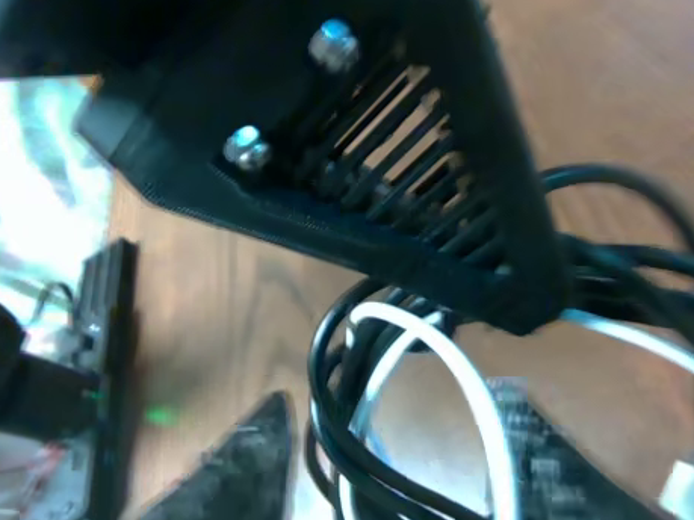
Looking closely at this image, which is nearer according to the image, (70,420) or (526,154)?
(526,154)

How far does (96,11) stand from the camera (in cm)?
6.3

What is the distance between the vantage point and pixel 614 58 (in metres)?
0.37

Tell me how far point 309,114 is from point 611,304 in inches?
2.56

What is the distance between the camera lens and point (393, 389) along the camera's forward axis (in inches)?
12.83

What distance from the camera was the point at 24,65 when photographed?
66 mm

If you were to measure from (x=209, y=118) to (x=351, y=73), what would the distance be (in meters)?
0.02

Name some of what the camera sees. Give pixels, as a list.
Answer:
- cables [685,292]

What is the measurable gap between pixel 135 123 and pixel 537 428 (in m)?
0.08

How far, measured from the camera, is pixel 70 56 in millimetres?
68

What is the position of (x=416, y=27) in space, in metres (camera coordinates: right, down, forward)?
(0.010, -0.032, 0.067)

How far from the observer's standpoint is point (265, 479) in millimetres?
71

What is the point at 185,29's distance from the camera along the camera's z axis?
0.07 meters

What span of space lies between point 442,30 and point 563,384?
0.838 feet

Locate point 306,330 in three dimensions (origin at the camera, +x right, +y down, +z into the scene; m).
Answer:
(-0.031, 0.056, 0.392)

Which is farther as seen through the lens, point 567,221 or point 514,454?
point 567,221

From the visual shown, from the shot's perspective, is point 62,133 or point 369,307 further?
point 62,133

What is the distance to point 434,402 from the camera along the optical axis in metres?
0.31
